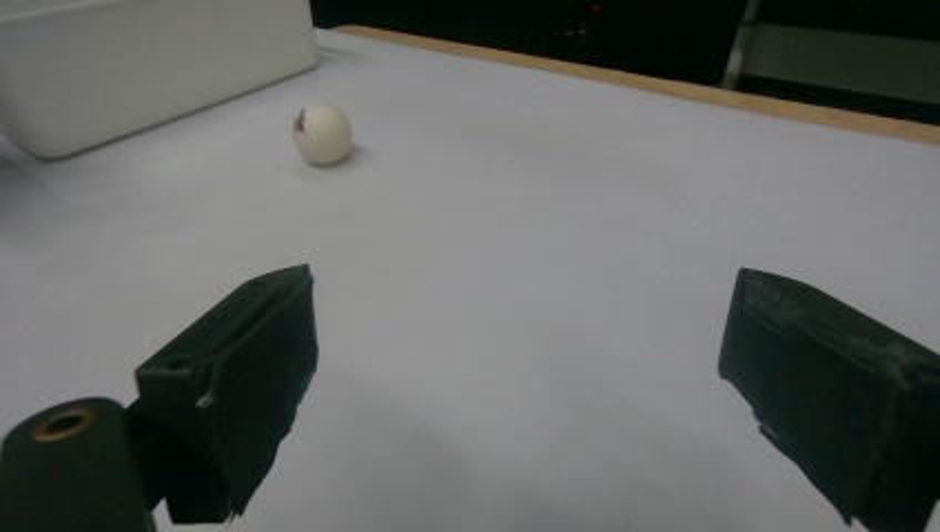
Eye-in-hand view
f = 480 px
### How much jaw opening does the small pale ball require? I need it in centimetres.
4 cm

